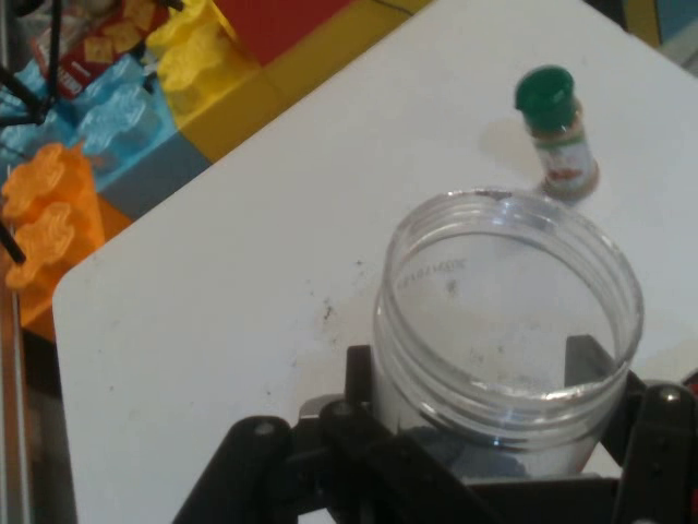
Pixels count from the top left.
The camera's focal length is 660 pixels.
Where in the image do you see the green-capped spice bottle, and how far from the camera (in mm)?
(558, 133), 426 mm
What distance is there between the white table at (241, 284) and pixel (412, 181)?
Close to 176 mm.
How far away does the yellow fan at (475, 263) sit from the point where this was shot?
I can't tell, because I don't see any yellow fan.
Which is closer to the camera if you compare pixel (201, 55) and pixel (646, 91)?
Pixel (646, 91) is closest.
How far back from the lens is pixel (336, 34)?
I'd say 923 mm.
